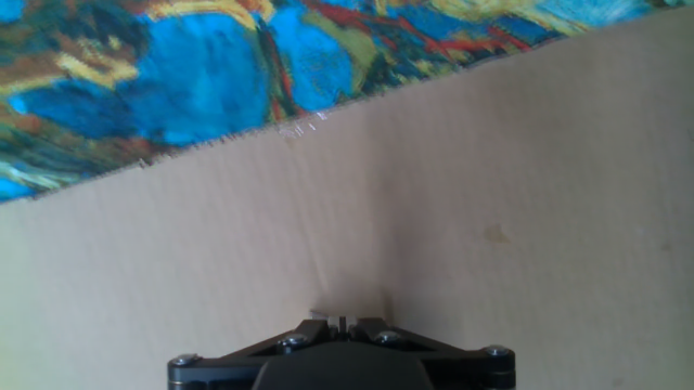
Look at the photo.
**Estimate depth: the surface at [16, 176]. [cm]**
28.7cm

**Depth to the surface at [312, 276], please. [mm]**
301mm

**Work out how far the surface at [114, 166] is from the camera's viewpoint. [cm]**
28.9cm

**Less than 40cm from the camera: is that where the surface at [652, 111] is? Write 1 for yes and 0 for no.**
1

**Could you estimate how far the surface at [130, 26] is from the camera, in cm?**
28.1cm

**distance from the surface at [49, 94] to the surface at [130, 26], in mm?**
61mm

